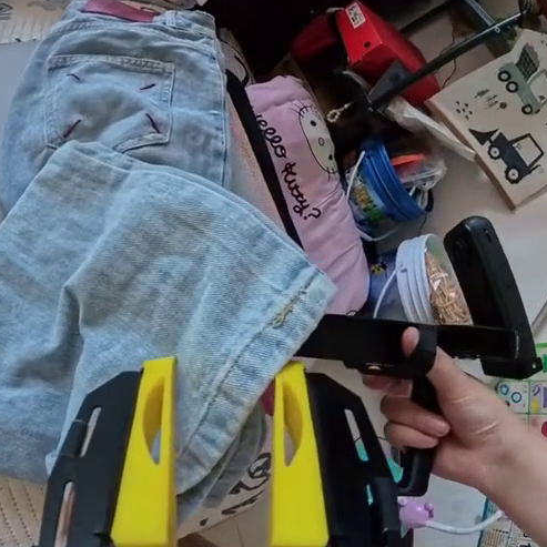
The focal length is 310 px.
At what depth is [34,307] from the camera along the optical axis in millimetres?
197

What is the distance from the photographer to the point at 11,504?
15.2 centimetres

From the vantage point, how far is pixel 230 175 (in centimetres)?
35.6

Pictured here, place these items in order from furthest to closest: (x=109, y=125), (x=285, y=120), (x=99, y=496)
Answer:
(x=285, y=120) → (x=109, y=125) → (x=99, y=496)

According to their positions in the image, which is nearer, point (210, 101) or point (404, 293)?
point (210, 101)

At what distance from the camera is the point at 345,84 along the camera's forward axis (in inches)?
40.05

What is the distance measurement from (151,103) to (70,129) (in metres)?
0.089

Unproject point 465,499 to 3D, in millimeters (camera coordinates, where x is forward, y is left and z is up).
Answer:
(1079, -984, -988)

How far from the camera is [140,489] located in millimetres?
57

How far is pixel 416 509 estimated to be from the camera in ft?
2.828

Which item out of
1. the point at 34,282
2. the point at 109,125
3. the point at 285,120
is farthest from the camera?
the point at 285,120

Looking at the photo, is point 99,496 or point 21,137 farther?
point 21,137

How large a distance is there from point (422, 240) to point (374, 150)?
33.9 centimetres

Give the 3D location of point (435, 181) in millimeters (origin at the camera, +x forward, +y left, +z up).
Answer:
(1013, -559, 339)

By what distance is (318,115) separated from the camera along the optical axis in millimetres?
978

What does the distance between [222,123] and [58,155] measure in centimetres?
19.7

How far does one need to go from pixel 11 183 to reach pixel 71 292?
5.89 inches

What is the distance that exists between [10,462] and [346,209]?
3.579 ft

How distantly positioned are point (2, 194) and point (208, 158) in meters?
0.218

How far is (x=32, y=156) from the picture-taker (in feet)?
0.798

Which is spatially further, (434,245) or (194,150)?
(434,245)

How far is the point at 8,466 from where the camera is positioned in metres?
0.135

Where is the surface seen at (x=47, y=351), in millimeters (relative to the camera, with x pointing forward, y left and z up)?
(186, 167, -50)
